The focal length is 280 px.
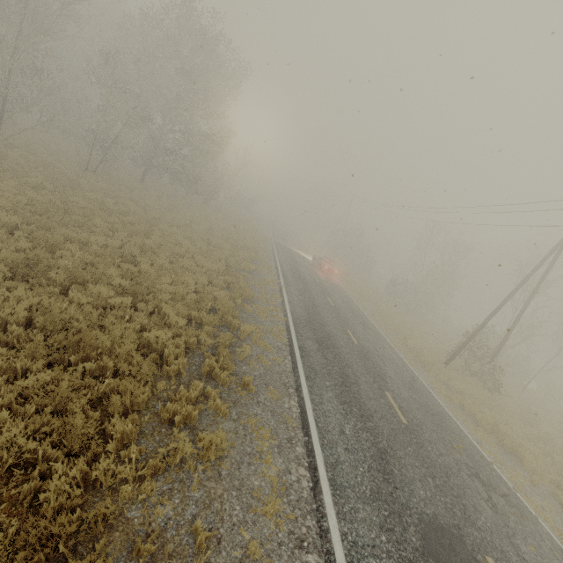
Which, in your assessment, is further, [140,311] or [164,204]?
[164,204]

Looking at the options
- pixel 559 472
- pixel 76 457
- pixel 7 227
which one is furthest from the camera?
pixel 559 472

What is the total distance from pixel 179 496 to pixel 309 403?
419cm

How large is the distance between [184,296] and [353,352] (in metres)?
7.61

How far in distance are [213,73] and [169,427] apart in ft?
92.1

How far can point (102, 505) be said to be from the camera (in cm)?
356

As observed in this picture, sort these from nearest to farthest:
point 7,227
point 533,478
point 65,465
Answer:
1. point 65,465
2. point 7,227
3. point 533,478

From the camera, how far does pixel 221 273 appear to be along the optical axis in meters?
14.1

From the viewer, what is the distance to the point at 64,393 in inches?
188

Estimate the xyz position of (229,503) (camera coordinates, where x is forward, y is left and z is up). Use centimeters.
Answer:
(463, 86, -366)

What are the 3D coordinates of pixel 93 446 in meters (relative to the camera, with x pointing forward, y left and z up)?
(4.18, 2.79, -2.45)

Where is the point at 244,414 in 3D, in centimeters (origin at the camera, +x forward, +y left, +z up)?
(657, 85, -311)

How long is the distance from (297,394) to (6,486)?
6064mm

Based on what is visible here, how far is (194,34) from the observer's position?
2125cm

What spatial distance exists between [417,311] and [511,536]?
2779cm

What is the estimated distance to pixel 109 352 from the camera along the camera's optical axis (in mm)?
6395

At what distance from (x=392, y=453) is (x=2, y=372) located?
28.6 ft

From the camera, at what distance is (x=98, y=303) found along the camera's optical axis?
7.62 m

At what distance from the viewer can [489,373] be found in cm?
1803

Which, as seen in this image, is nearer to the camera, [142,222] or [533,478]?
[533,478]

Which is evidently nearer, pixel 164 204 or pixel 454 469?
pixel 454 469

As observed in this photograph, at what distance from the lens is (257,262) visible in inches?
818

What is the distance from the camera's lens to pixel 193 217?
23328 mm
